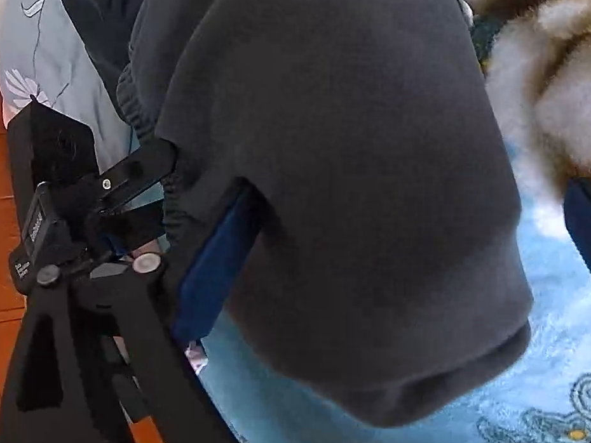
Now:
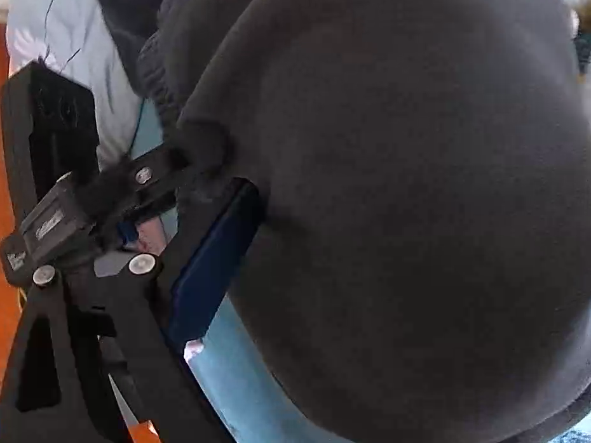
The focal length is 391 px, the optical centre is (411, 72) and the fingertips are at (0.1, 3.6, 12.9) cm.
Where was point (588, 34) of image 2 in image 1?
[489, 21]
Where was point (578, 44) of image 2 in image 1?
[479, 32]
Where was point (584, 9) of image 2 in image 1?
out of view
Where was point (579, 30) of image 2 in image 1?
[477, 20]
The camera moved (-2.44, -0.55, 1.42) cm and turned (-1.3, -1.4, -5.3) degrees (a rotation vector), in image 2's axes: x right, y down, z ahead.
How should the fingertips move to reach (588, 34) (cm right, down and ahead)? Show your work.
Same point in image 1: (489, 21)
Lens distortion: too large to triangulate
Estimated depth ≈ 11.2 cm
Right of the camera ≈ 5.5 cm
Down from the camera ≈ -1.2 cm
From the fingertips = (right, down, depth) - fingertips = (5.5, -1.2, 11.2) - (0.1, 3.6, 12.9) = (5.4, -4.8, -1.7) cm
Is that point where the fingertips would close? no
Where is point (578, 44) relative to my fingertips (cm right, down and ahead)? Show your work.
Same point in image 1: (479, 32)
Lens distortion: too large to triangulate
Estimated depth ≈ 11.4 cm
Right of the camera ≈ 5.2 cm
Down from the camera ≈ -0.9 cm
From the fingertips = (right, down, depth) - fingertips = (5.2, -0.9, 11.4) - (0.1, 3.6, 12.9) = (5.1, -4.5, -1.5) cm
Is that point where the fingertips would close? no
